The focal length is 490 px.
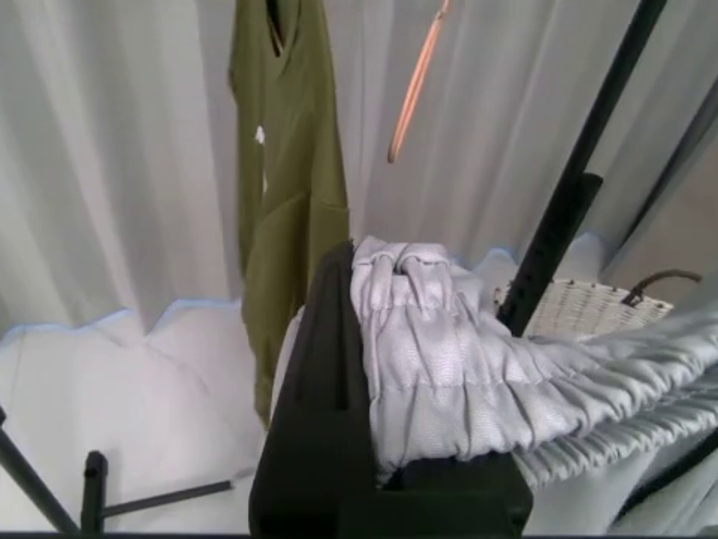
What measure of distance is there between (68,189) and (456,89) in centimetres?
92.1

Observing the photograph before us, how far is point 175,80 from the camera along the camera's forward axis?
0.924 meters

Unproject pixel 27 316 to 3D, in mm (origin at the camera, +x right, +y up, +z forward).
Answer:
(-855, -122, 1166)

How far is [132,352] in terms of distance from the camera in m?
1.163

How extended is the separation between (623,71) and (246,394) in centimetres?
95.3

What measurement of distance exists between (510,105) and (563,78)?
0.145m

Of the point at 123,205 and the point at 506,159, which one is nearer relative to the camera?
the point at 123,205

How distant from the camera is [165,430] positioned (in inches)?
40.39

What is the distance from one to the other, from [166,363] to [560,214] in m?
0.950

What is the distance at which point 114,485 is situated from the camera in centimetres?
92.7

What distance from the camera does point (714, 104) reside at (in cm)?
134.7

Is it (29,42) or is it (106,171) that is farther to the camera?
(106,171)

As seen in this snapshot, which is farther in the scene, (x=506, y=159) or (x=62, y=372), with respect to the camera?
(x=506, y=159)

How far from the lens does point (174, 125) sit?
3.248 ft

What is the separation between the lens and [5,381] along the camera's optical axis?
1.057m

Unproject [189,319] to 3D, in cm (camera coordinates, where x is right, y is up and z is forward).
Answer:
(-45.8, -13.6, 126.3)

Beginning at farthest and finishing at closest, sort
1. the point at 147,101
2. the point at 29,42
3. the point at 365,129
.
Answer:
the point at 365,129
the point at 147,101
the point at 29,42

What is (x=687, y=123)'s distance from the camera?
1.479m

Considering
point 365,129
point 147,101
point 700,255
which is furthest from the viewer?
point 700,255

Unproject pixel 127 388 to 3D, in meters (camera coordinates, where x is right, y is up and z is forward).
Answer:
(-0.545, -0.281, 1.089)

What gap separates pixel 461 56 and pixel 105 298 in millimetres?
1065

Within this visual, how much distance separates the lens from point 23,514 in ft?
2.816

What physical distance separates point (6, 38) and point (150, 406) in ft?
2.557
